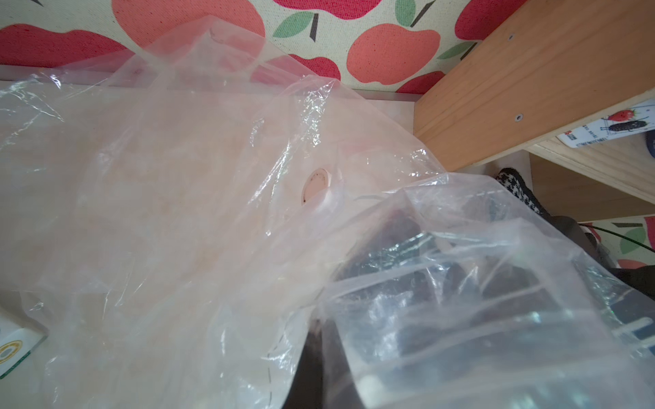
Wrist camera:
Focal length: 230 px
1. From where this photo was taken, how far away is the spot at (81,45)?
The camera is 317 millimetres from the spot at (81,45).
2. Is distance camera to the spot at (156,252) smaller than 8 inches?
No
